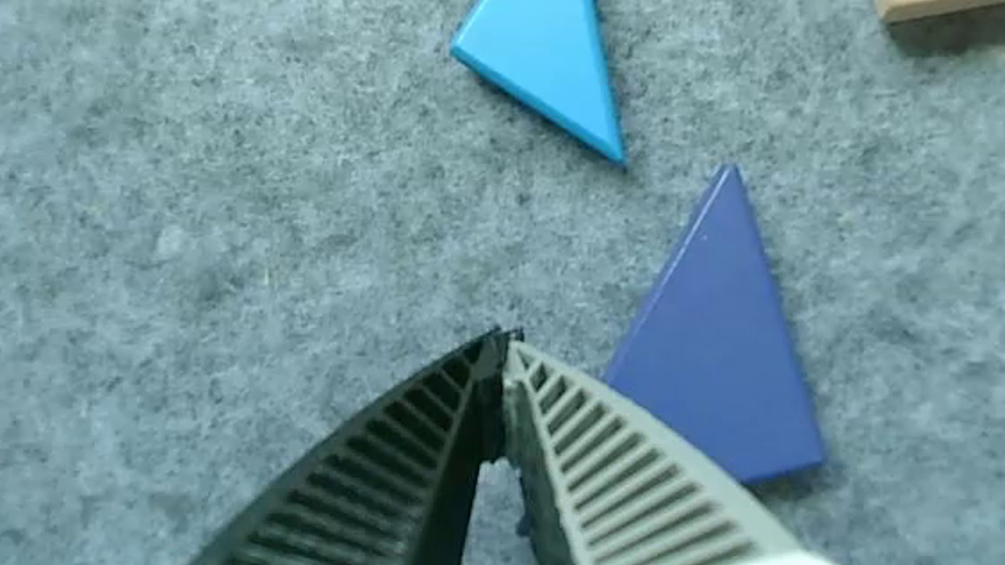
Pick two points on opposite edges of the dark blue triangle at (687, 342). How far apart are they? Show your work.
Physical size ~ 2.7 cm
Edge pixels: (607, 368), (782, 312)
Apparent size = sqrt((782 - 607)**2 + (368 - 312)**2) = 184 px
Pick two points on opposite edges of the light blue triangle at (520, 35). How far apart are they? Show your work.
Physical size ~ 2.4 cm
Edge pixels: (451, 49), (597, 20)
Apparent size = sqrt((597 - 451)**2 + (49 - 20)**2) = 149 px
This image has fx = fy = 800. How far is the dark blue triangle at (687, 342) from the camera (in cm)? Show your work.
Distance from the camera = focal length * physical size / apparent size = 800 * 2.7 / 184 = 11.7 cm
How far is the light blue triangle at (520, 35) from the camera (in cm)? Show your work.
Distance from the camera = focal length * physical size / apparent size = 800 * 2.4 / 149 = 12.9 cm
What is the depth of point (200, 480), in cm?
14.5
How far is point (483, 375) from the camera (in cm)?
11.3
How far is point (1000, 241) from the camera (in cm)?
12.1
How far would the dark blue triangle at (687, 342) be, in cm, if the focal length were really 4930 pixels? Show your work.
Distance from the camera = focal length * physical size / apparent size = 4930 * 2.7 / 184 = 72.3 cm
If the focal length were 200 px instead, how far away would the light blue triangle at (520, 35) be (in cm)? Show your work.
Distance from the camera = focal length * physical size / apparent size = 200 * 2.4 / 149 = 3.2 cm
